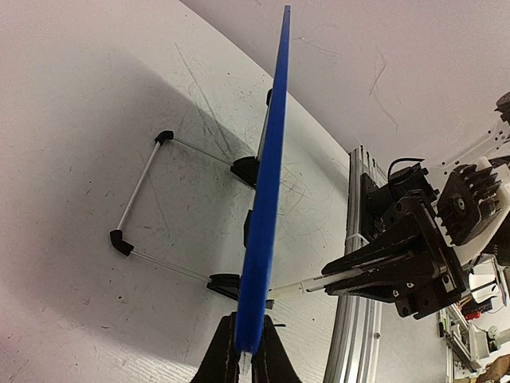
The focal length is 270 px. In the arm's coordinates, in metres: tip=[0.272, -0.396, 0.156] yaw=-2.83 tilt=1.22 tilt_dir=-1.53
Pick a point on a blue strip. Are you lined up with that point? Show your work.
Blue strip: at (257, 259)
Spot straight below the gripper: (140, 341)
Error right in the picture ≈ -0.027 m, after correcting for the viewing angle (in raw pixels, the point is right of the landing spot)
Error up in the picture ≈ 0.007 m
Picture right, in the arm's axes = (cos(yaw), sin(yaw)) = (cos(-2.83), sin(-2.83)) = (-0.952, -0.307)
Picture up, in the arm's axes = (-sin(yaw), cos(yaw)) = (0.307, -0.952)
Move = error right × picture right + error up × picture up = -0.027 × (-0.952, -0.307) + 0.007 × (0.307, -0.952) = (0.028, 0.002) m
Goal = tip + move = (0.272, -0.396) + (0.028, 0.002) = (0.300, -0.394) m
Distance to move = √(0.028² + 0.002²) = 0.028 m
Lined up (within 0.02 m)? 0.028 ≥ 0.02, so no
